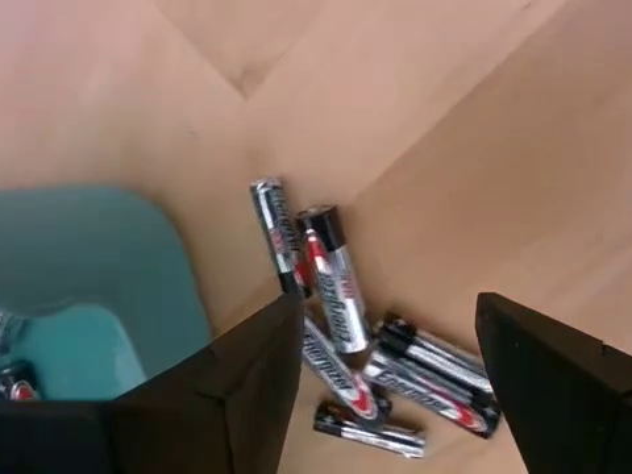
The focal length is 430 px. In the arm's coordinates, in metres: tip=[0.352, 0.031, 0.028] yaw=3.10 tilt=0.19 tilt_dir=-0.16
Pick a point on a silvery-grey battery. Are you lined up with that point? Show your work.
Silvery-grey battery: pixel (317, 219)
Spot straight below the gripper: (404, 268)
Error right in the picture ~ -0.027 m
Error up in the picture ~ 0.018 m
Picture right, in the arm's axes = (cos(yaw), sin(yaw)) = (cos(3.10), sin(3.10)) = (-0.999, 0.042)
Picture up, in the arm's axes = (-sin(yaw), cos(yaw)) = (-0.042, -0.999)
Move = error right * picture right + error up * picture up = -0.027 * (-0.999, 0.042) + 0.018 * (-0.042, -0.999) = (0.026, -0.019) m
Goal = tip + move = (0.352, 0.031) + (0.026, -0.019) = (0.378, 0.012) m
Distance to move = sqrt(0.026**2 + (-0.019)**2) = 0.032 m
Lined up (within 0.02 m)? 0.032 >= 0.02, so no
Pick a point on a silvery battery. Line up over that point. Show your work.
Silvery battery: pixel (399, 440)
Spot straight below the gripper: (404, 268)
Error right in the picture ~ 0.001 m
Error up in the picture ~ -0.067 m
Picture right, in the arm's axes = (cos(yaw), sin(yaw)) = (cos(3.10), sin(3.10)) = (-0.999, 0.042)
Picture up, in the arm's axes = (-sin(yaw), cos(yaw)) = (-0.042, -0.999)
Move = error right * picture right + error up * picture up = 0.001 * (-0.999, 0.042) + (-0.067) * (-0.042, -0.999) = (0.002, 0.067) m
Goal = tip + move = (0.352, 0.031) + (0.002, 0.067) = (0.354, 0.098) m
Distance to move = sqrt(0.002**2 + 0.067**2) = 0.067 m
Lined up before moving (within 0.02 m)? 0.067 >= 0.02, so no
